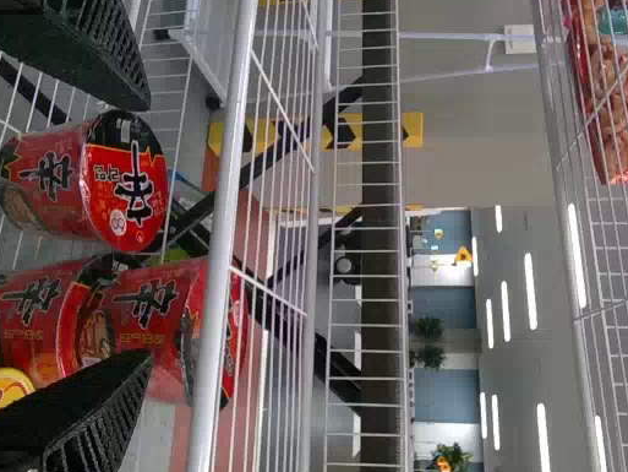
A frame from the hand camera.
Behind the spot at <115, 325>, at a greater camera distance, sits the spot at <489, 30>, by 1.252 m.
The photo places the spot at <50, 202> at a depth of 0.435 m.
Measured in 3D, the distance from the spot at <489, 30> to the spot at <9, 362> is 1.742 m.
From the lens, the spot at <424, 92> is about 1.665 m away.
The Euclidean distance from the spot at <22, 340> to the spot at <50, 202> measures 0.118 m.
